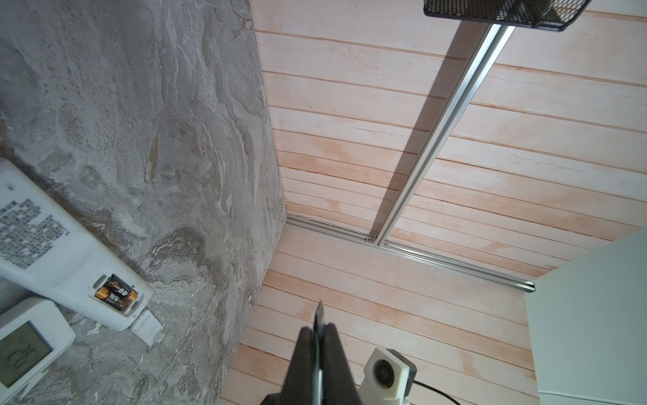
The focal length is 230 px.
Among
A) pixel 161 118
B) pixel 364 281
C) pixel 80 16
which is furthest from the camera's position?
pixel 364 281

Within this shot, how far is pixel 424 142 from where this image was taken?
53.3 centimetres

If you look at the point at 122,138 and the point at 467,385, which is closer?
the point at 122,138

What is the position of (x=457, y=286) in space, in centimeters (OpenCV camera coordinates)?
(52.9, 27.0, 84.7)

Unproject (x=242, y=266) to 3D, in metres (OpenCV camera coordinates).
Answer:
(-0.186, 0.135, 0.569)

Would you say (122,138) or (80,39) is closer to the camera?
(80,39)

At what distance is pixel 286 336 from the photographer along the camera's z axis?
75.8 cm

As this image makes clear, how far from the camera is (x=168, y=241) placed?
304mm

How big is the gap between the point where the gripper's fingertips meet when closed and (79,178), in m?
0.232

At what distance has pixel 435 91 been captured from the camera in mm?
438

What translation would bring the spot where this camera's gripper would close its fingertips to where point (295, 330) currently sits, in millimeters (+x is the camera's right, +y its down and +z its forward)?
(-71, 333, 674)

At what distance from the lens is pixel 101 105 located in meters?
0.193

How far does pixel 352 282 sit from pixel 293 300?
0.744ft

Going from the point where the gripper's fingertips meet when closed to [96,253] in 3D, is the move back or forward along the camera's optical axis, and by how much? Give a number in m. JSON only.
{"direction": "forward", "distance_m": 0.103}

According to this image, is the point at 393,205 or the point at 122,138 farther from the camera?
the point at 393,205

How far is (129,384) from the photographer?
29.3cm

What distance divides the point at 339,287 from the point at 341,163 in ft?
1.422

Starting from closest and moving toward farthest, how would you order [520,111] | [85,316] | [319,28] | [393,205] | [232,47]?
1. [85,316]
2. [232,47]
3. [319,28]
4. [520,111]
5. [393,205]

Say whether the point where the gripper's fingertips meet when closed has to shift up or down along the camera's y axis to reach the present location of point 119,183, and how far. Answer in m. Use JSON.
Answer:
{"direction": "up", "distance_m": 0.075}

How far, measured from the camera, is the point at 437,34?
1.210 ft

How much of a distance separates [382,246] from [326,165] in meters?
0.404

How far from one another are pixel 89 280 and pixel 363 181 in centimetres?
61.3

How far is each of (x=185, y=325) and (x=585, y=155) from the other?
2.705ft

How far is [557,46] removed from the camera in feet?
1.127

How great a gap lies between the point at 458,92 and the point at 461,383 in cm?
79.3

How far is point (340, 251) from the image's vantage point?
903 millimetres

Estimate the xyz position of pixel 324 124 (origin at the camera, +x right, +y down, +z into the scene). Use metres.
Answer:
(0.020, -0.194, 0.559)
